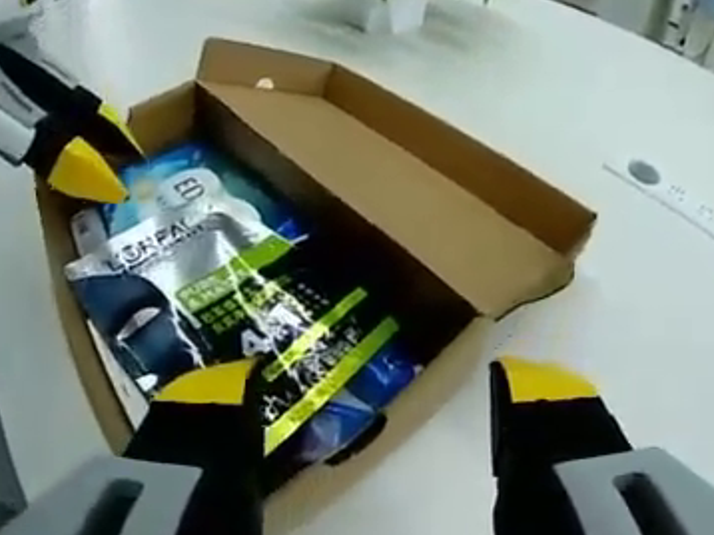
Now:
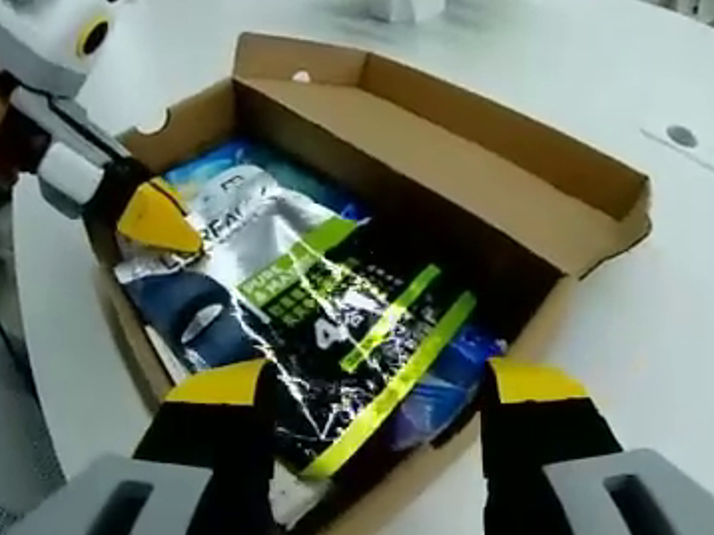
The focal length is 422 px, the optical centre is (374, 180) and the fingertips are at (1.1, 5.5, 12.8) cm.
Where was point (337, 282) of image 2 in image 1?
[267, 297]
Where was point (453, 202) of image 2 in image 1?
[384, 232]
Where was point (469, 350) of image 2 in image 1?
[385, 373]
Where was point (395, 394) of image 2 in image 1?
[311, 405]
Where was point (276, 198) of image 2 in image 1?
[220, 214]
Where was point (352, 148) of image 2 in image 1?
[295, 166]
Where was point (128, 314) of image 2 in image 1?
[71, 306]
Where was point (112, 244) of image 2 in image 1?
[64, 240]
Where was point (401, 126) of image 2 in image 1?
[357, 143]
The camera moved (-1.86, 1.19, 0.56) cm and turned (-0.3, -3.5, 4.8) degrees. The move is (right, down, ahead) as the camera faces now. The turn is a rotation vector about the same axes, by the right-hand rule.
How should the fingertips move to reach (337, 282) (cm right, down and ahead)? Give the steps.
Same point in image 1: (267, 297)
Lens distortion: too large to triangulate
Estimated depth: about 20.0 cm
Right of the camera: about -1.8 cm
Down from the camera: about 5.0 cm
Offset = (right, down, depth) - fingertips = (-1.8, 5.0, 20.0) - (1.1, 5.5, 12.8) = (-2.9, -0.5, 7.2) cm
Between the fingers? no
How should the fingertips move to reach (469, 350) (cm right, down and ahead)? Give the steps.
Same point in image 1: (385, 373)
Lens distortion: too large to triangulate
Estimated depth: about 17.1 cm
Right of the camera: about 4.2 cm
Down from the camera: about 7.5 cm
Offset = (right, down, depth) - fingertips = (4.2, 7.5, 17.1) - (1.1, 5.5, 12.8) = (3.1, 2.0, 4.3) cm
Between the fingers? no
